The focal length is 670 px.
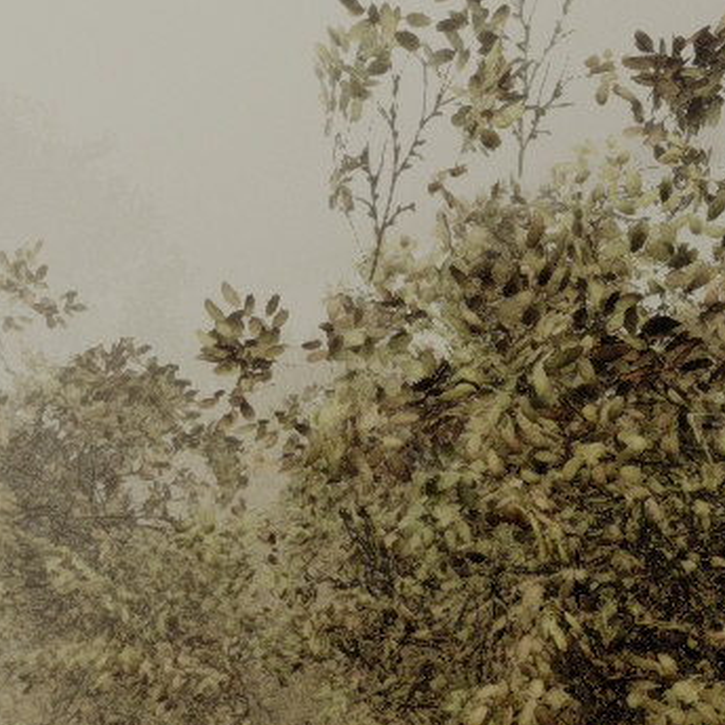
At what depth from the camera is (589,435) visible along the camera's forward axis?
3391 mm

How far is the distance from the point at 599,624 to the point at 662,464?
1262mm

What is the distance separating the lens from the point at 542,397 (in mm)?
2434

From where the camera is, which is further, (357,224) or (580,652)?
(357,224)

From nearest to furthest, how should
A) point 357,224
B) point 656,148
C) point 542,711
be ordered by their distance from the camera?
point 542,711 < point 656,148 < point 357,224

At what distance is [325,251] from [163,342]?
27.9m

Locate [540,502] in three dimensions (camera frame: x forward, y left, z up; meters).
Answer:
(2.91, -0.78, -0.63)

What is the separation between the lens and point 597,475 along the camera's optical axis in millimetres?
3644

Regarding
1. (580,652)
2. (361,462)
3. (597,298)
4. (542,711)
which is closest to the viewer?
(542,711)

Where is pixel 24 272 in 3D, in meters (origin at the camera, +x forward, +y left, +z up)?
(5.91, 2.87, 0.70)

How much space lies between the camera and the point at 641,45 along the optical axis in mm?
3377

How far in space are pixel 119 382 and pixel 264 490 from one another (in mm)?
10254

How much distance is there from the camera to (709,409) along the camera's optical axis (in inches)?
148

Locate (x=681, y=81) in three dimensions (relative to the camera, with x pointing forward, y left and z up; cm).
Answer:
(375, -161, 136)

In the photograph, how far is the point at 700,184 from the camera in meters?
4.23

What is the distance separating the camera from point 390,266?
15.5 ft

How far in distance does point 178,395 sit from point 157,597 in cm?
215

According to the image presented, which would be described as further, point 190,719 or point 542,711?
point 190,719

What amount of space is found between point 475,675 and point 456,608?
4.48 feet
